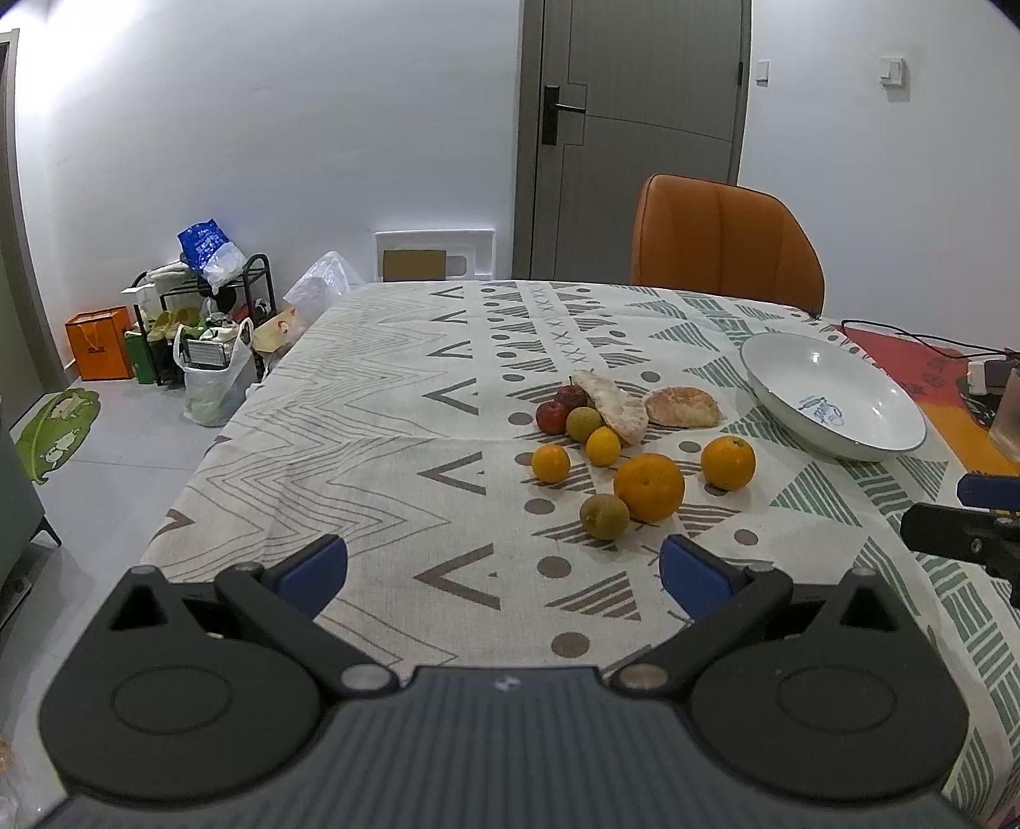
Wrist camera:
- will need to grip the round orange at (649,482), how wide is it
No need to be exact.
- It measures about 0.04 metres.
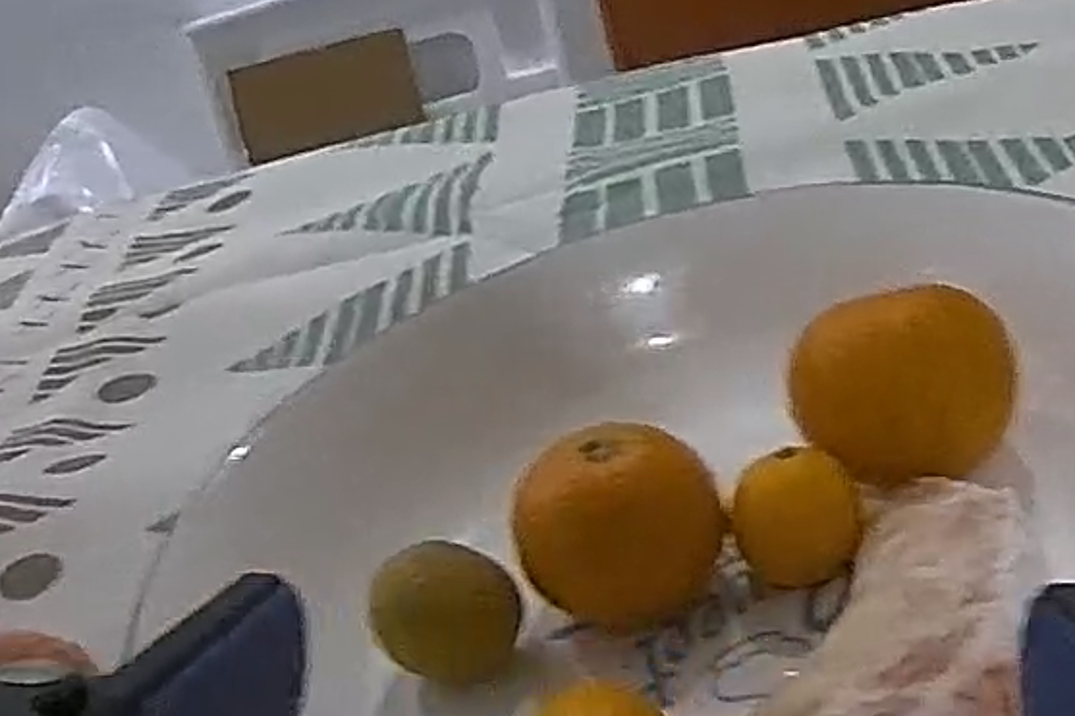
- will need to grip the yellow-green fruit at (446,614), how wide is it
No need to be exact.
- It measures about 0.03 metres.
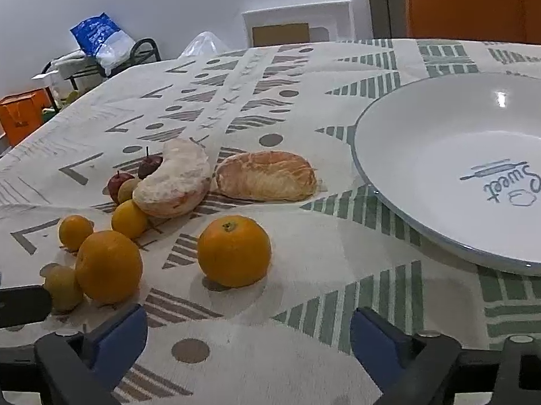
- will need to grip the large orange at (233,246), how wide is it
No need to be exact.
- It measures about 0.04 metres.
